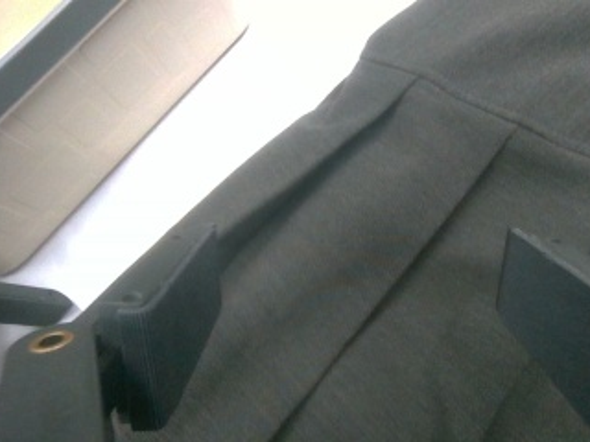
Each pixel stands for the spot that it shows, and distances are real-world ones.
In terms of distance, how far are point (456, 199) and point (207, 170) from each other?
14.2 cm

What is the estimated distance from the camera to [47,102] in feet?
0.675

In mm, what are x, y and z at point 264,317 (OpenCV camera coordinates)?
(-15, 47, 197)

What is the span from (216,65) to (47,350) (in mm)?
245

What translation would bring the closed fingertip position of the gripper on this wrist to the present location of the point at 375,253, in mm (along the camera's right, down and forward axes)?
(23, 9, 82)

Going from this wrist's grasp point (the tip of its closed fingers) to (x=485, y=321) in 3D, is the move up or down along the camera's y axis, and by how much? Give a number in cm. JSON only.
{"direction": "down", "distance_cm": 3.8}

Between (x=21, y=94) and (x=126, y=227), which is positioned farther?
(x=126, y=227)

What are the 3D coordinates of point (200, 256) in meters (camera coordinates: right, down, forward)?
(-0.021, 0.008, 0.091)

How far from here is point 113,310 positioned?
0.068 meters

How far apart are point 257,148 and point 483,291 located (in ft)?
0.479

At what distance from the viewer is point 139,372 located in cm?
6.8

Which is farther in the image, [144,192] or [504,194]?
[144,192]

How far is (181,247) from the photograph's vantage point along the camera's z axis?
0.295 ft

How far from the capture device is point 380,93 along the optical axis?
23.0cm

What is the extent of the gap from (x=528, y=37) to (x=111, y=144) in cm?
25.3

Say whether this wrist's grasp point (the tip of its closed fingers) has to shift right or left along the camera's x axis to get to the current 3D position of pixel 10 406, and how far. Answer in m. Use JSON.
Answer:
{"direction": "left", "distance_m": 0.053}

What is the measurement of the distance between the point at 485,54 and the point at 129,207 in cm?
22.8

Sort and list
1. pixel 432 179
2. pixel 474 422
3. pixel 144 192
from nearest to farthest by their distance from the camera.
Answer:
pixel 474 422 < pixel 432 179 < pixel 144 192

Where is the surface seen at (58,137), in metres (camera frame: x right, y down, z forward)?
(-0.125, -0.045, 0.221)

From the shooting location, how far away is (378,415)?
0.556 feet

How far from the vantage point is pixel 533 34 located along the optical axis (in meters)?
0.220

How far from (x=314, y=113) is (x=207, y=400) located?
0.163 meters

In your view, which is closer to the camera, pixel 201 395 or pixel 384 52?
pixel 201 395

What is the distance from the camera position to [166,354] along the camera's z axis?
0.073 metres

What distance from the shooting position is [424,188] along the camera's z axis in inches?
7.79

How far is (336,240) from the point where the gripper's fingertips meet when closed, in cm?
8.7

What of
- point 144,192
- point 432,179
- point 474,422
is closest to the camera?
point 474,422
